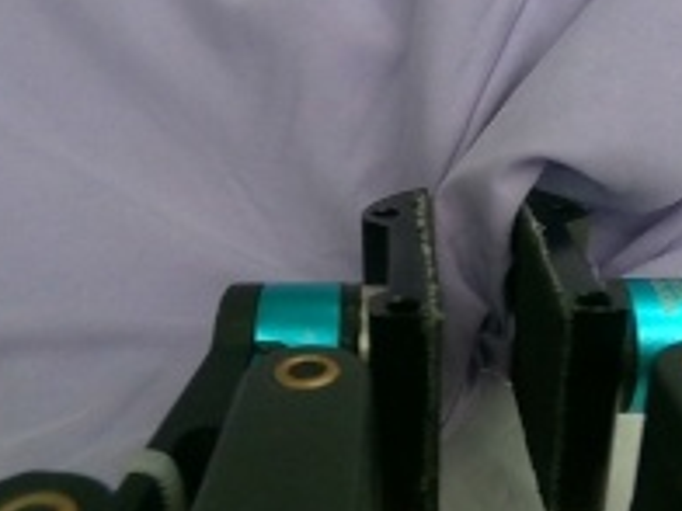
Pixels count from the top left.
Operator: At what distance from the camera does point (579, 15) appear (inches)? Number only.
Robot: 4.4
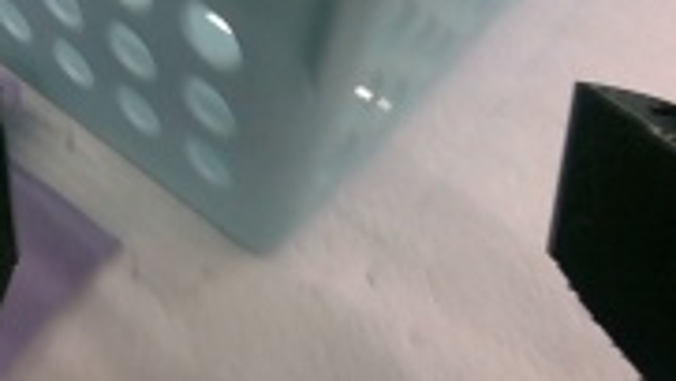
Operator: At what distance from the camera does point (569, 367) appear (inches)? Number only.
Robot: 5.8
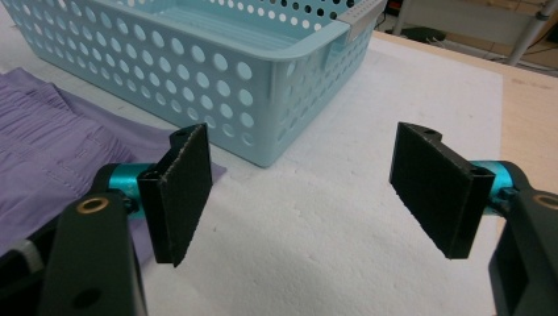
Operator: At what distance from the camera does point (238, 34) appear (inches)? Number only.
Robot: 13.0
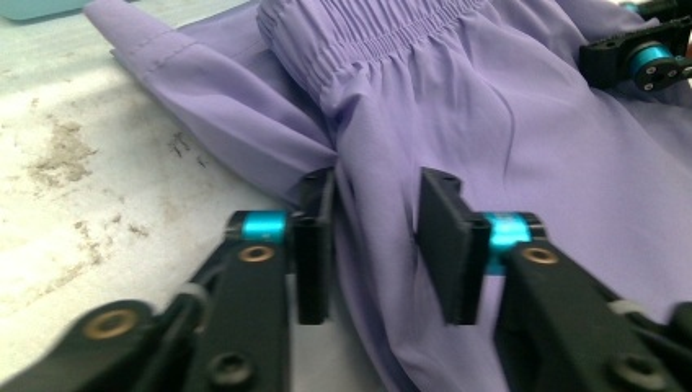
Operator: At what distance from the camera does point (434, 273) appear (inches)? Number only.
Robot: 3.4
